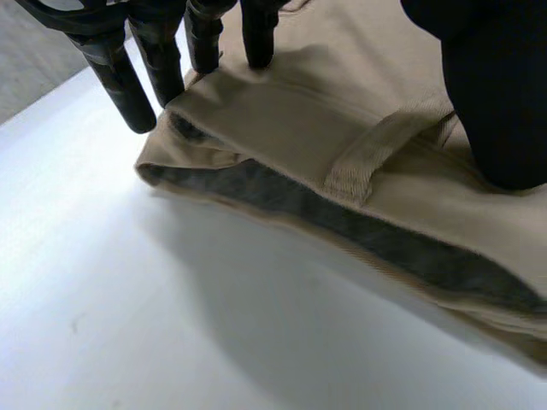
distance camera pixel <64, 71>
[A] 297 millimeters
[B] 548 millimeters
[B]
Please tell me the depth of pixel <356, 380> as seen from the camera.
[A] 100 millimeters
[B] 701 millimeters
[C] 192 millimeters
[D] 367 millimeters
[C]
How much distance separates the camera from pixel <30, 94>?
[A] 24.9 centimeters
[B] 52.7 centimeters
[B]
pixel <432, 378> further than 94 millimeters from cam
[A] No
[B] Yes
[B]
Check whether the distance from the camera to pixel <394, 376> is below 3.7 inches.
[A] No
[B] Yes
[A]
